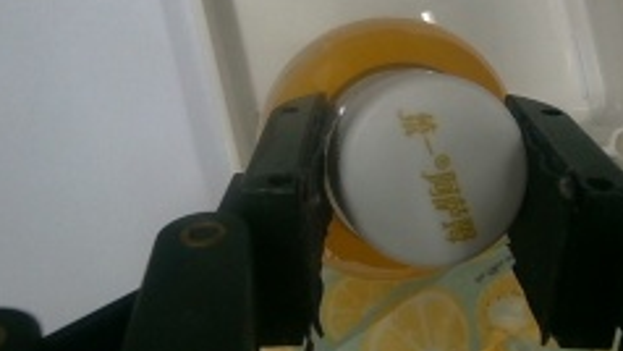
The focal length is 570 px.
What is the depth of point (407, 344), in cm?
20.8
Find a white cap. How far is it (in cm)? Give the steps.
Position in the image: (425, 150)
Endpoints: (328, 149), (521, 188)
Apparent size = √((521 − 328)² + (188 − 149)²) = 197 px
Physical size ≈ 3.2 cm
Depth = focal length × physical size ÷ apparent size = 570 × 3.2 ÷ 197 = 9.3 cm
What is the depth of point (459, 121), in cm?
9.2
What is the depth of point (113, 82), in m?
0.271
